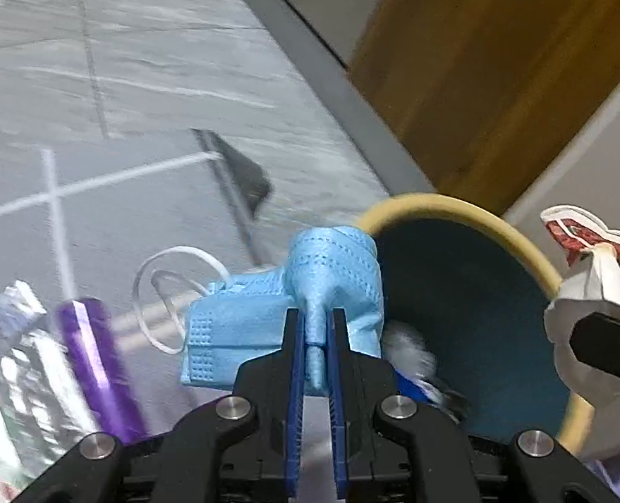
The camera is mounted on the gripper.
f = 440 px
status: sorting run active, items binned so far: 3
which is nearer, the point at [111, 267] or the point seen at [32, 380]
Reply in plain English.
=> The point seen at [32, 380] is nearer.
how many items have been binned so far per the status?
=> 3 items
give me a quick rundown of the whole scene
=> A black gripper is pinching a blue face mask by its middle, next to a round dark bin with a yellow rim. A shiny purple cylinder and some silvery crinkled material are on the left, and a white and red item is at the right edge. The floor is grey tile, with a brown wood-look surface at the top right.
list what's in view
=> face mask, gripper, yellow-rimmed bin, purple cylinder, silvery crinkled material, white and red item, grey tiled floor
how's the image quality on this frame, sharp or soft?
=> Somewhat soft, with some blur
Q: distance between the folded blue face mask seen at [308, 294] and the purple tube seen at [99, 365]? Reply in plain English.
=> Straight line: 15 cm.
